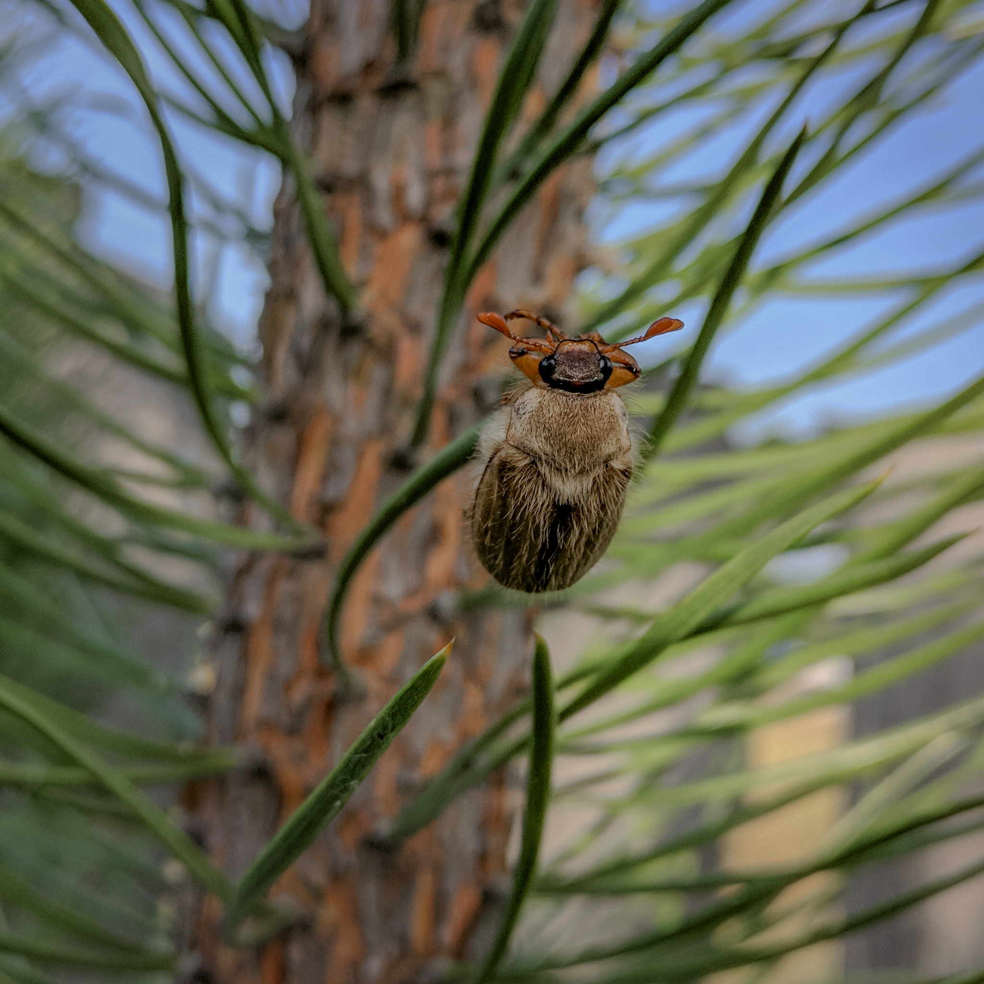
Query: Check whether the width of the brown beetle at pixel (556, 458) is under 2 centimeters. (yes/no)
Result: yes
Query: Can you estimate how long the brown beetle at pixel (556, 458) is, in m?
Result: 0.015 meters end to end.
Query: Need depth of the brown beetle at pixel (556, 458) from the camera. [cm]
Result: Approximately 7.5 centimeters.
